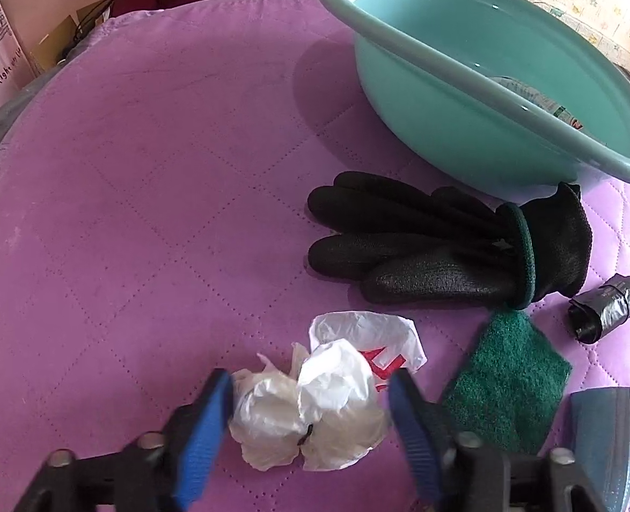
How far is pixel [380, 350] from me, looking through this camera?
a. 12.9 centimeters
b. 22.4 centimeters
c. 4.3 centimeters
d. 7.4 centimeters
a
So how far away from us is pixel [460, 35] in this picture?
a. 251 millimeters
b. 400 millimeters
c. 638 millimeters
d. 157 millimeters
a
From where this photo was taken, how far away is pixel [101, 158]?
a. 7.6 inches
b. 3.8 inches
a
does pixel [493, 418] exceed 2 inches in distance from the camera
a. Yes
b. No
a
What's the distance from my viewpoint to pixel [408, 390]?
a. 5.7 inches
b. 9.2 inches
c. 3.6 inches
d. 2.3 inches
c
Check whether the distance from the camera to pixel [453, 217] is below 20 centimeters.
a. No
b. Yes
b
